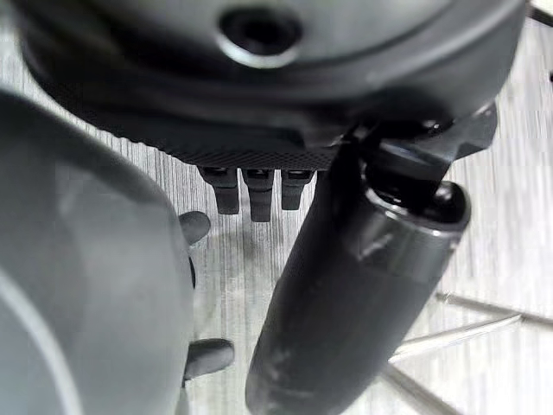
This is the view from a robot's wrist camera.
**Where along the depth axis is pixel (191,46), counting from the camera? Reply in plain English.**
Approximately 0.04 m.

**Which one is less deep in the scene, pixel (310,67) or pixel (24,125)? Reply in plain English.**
Pixel (310,67), I think.

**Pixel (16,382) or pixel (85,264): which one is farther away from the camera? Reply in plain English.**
Pixel (16,382) is the more distant one.

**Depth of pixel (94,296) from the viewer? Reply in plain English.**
The camera is 0.08 m from pixel (94,296).

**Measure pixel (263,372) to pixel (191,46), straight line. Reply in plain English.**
0.10 m

